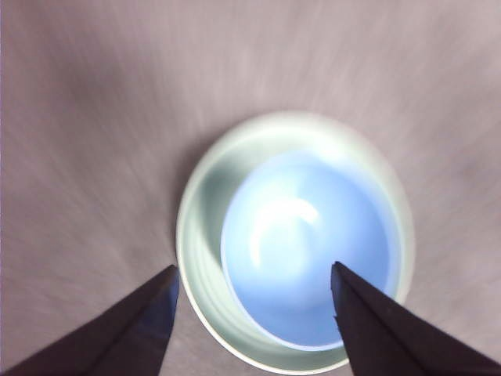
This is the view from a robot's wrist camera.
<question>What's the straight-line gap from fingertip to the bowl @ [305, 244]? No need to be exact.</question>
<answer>~20 cm</answer>
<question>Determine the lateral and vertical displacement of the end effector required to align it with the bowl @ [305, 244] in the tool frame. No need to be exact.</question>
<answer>4 cm to the right; 8 cm down</answer>
